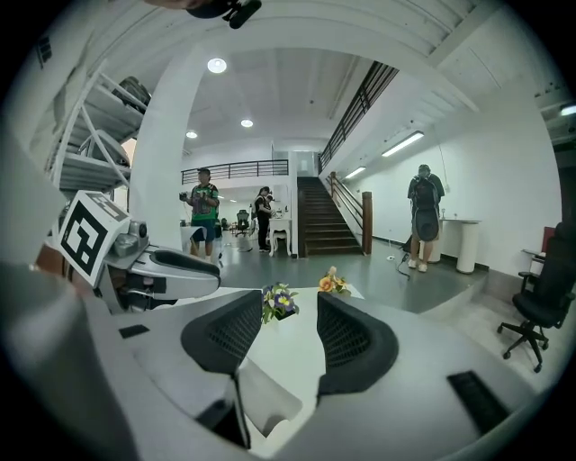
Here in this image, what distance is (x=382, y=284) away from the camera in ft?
4.610

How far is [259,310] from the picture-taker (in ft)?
0.292

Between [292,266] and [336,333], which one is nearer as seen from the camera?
[336,333]

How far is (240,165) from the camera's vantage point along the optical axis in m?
5.894

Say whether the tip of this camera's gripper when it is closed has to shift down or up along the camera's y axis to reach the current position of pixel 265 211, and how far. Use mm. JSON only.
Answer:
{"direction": "up", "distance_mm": 419}

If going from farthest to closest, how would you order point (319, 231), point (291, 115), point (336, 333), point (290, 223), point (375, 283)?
point (291, 115) > point (319, 231) > point (290, 223) > point (375, 283) > point (336, 333)

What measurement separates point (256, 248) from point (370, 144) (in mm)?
3879

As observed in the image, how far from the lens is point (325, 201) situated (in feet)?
14.240

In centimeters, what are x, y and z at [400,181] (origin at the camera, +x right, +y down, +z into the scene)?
(267.3, -110.4, 269.7)

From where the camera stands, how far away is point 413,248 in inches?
69.05

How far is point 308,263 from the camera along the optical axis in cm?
233.6

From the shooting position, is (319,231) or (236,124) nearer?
(319,231)

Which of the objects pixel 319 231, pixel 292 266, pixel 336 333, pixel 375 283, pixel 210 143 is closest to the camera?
pixel 336 333

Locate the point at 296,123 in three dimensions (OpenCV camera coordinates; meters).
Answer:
(0.278, -4.369, 4.978)

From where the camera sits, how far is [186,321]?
0.045 metres

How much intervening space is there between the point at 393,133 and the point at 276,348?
3692 mm

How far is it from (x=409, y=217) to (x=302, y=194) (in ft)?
8.168

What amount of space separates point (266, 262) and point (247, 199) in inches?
172.02

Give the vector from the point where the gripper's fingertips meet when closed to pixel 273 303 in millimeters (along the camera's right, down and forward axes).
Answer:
(-37, 147, 218)

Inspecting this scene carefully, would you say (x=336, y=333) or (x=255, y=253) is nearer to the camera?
(x=336, y=333)

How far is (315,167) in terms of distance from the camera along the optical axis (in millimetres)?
6101

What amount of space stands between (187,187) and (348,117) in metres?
6.934

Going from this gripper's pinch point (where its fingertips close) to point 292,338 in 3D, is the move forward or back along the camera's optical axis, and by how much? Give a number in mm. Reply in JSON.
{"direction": "forward", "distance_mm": 211}

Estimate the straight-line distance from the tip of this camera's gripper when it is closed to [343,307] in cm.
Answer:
5.4

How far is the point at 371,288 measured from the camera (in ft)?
4.431

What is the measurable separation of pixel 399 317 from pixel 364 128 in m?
3.431

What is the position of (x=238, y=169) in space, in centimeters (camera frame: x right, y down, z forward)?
(-245.2, -270.0, 594.3)
